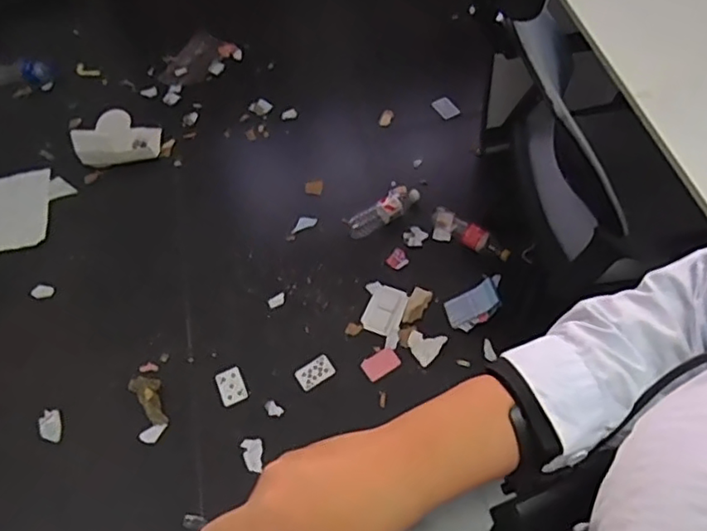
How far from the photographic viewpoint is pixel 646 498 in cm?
23.4

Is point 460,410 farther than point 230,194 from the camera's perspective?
No

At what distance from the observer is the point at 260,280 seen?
1.577 m

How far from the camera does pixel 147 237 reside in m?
1.631

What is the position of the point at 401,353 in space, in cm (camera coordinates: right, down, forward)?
(11.2, 20.4, 141.2)

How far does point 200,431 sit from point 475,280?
2.388 feet

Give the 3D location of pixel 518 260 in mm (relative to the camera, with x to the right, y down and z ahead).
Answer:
(405, -11, 1488)

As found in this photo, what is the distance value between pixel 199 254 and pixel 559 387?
1.376m

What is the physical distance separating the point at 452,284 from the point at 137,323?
773mm

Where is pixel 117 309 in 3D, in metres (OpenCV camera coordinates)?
(-0.579, 0.109, 1.535)

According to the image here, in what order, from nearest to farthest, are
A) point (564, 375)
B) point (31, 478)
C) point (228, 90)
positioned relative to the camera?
1. point (564, 375)
2. point (31, 478)
3. point (228, 90)

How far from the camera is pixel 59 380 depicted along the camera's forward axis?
144.8 centimetres

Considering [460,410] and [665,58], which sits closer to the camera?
[460,410]

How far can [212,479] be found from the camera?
1.304 meters

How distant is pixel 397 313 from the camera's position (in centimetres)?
146.9

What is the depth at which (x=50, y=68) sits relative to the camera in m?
1.976

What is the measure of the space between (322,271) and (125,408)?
549 mm

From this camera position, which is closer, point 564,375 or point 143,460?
point 564,375

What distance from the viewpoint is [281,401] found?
4.562ft

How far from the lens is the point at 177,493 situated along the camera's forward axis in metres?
1.295

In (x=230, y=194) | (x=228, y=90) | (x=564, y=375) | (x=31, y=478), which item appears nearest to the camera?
(x=564, y=375)

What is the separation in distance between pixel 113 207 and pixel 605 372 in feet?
5.237

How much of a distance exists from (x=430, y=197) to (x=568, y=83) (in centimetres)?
51.5
